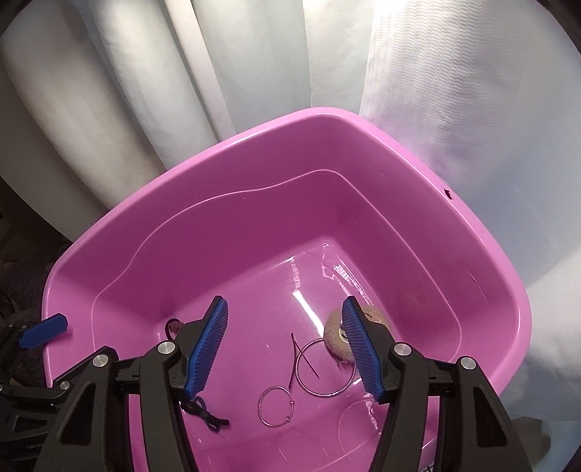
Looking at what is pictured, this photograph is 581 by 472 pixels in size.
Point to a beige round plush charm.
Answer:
(374, 317)

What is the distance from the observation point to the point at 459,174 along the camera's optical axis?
0.410 feet

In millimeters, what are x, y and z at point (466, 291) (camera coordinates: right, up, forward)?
(122, -37, 129)

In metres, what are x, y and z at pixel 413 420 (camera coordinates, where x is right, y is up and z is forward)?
(0.034, -0.049, 0.043)

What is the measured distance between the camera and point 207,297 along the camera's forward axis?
30.7cm

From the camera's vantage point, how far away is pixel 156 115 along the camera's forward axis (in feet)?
0.83

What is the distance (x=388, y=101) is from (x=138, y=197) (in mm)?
209

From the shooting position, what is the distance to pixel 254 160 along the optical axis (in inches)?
7.86

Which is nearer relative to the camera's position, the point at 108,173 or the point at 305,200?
the point at 305,200

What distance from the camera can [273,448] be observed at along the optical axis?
19.8 cm

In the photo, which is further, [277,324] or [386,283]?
[277,324]

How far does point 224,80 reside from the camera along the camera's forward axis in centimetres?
27.3

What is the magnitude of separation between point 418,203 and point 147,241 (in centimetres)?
23.6

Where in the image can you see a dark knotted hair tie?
(202,412)

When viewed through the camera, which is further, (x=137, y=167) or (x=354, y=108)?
(x=137, y=167)

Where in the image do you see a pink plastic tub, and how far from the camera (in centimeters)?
(103, 231), 16.5 centimeters

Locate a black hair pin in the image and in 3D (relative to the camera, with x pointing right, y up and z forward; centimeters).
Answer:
[296,349], at (0.7, -13.4, 26.0)

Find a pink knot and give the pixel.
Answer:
(174, 326)

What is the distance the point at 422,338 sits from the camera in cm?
19.5

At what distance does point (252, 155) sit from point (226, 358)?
9.40 inches

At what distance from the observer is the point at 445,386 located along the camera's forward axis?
5.9 cm

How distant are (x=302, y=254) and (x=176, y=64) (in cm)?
32.6
